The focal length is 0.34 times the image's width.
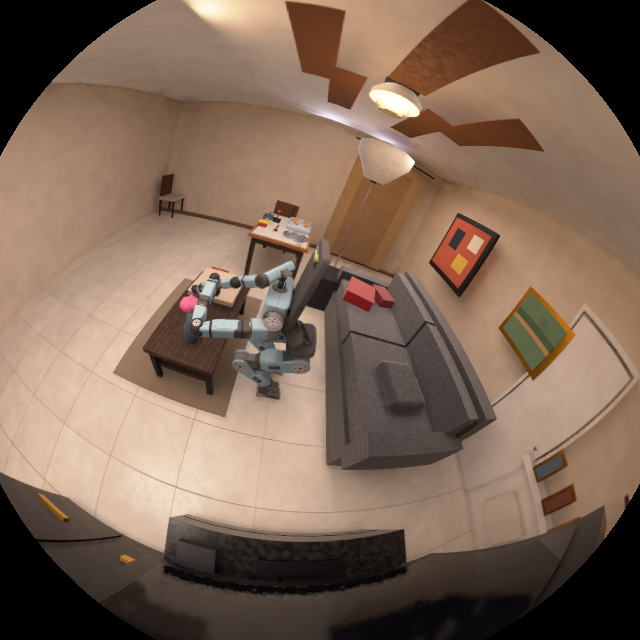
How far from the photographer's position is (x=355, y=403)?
1.54m

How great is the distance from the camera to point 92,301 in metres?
1.64

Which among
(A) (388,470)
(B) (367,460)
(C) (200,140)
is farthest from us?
(C) (200,140)

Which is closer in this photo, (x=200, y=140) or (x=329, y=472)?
(x=329, y=472)

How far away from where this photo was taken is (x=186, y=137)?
305.2 cm

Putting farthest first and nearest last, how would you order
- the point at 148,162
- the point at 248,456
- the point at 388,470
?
the point at 148,162
the point at 388,470
the point at 248,456

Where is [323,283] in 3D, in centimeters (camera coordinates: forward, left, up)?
(289.3, -4.7, 49.2)

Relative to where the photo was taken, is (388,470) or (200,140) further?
(200,140)

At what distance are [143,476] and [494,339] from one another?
154.58 inches

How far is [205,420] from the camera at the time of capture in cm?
147.4

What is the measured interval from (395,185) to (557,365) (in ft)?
13.75

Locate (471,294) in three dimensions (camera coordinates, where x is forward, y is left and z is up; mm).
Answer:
(2792, -2363, 398)

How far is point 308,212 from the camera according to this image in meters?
4.51

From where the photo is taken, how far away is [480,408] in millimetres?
1220

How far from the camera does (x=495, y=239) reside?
2067 mm

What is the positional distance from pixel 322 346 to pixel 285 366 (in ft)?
3.73

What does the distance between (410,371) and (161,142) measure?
6307 mm

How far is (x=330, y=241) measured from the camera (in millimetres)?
4585

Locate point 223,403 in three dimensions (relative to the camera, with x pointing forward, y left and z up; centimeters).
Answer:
(164.5, 83.1, -71.9)

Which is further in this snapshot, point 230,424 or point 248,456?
point 230,424

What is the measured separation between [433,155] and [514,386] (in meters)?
3.65

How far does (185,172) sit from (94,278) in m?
3.43

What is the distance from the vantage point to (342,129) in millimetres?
3258
